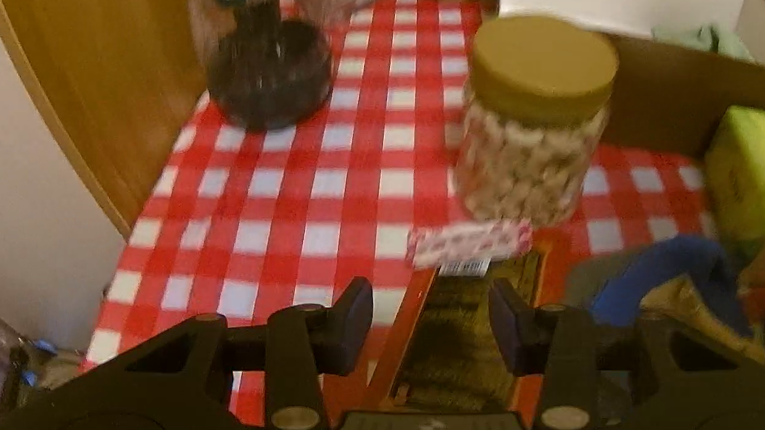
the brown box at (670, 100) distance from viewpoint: 35 centimeters
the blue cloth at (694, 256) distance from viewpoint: 28 centimeters
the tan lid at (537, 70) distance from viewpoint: 26 centimeters
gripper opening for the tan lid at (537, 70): 9 centimeters
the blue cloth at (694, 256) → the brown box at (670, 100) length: 14 centimeters
